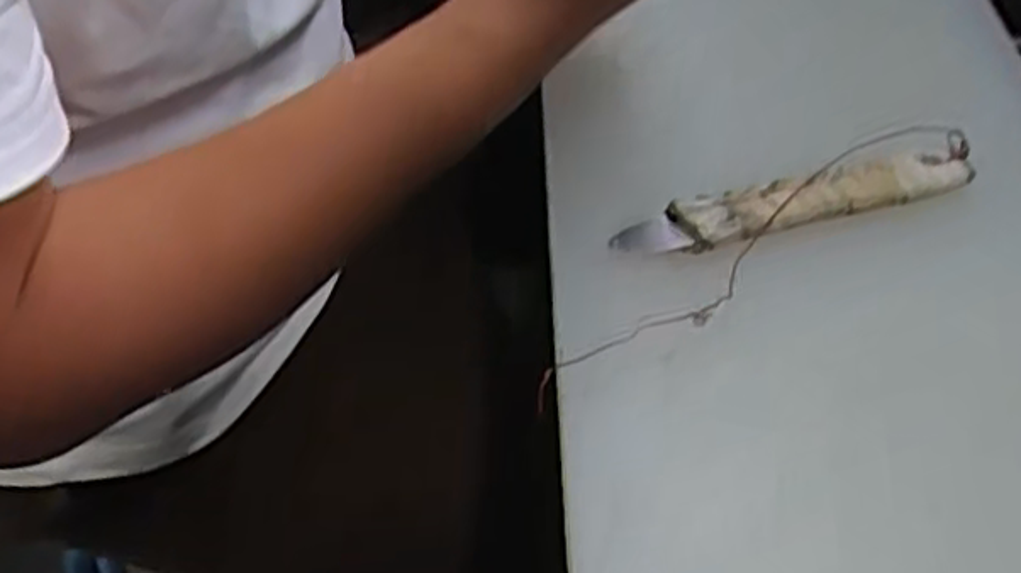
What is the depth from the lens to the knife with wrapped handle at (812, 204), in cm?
46.6
